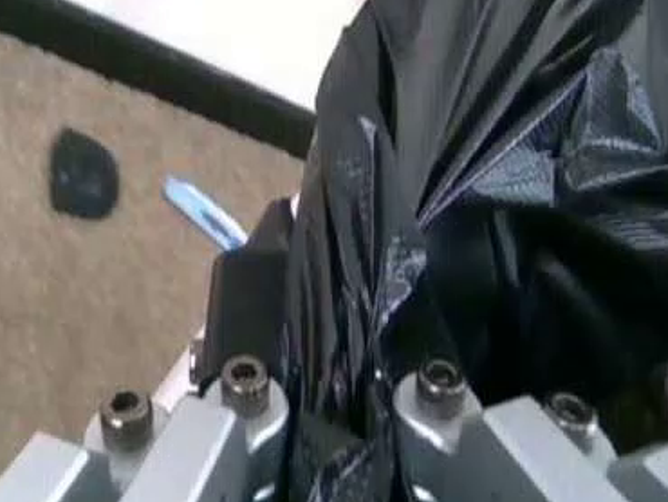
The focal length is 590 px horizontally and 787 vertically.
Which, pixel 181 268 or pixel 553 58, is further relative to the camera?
pixel 181 268

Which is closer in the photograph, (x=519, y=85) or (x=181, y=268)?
(x=519, y=85)

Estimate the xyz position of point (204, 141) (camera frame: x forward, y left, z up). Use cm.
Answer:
(54.7, 12.4, 7.8)

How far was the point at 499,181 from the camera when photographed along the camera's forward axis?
125 millimetres

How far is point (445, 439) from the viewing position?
8.7cm

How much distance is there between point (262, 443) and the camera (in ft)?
0.283

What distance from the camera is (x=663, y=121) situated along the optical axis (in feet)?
0.426

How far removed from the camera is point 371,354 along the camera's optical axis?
10.0cm

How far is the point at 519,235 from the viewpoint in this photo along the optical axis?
13.1 cm

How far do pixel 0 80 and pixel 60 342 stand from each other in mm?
169

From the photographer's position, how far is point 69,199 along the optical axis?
0.454 m

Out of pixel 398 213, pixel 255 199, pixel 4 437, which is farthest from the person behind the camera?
pixel 255 199

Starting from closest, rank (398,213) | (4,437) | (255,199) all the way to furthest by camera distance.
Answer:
(398,213), (4,437), (255,199)

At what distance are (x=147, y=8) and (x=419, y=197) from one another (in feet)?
1.336

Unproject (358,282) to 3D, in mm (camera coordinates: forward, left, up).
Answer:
(105, -4, -4)

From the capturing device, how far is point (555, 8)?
13.2 cm

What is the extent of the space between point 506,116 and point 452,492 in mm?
62

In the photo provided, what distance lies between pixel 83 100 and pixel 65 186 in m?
0.065

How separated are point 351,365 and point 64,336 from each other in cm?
38.8

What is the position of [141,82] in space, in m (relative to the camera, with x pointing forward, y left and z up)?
(0.508, 0.173, 0.114)

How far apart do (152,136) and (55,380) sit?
18.6cm

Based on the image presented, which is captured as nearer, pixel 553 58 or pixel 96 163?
pixel 553 58

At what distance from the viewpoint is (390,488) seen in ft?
0.307
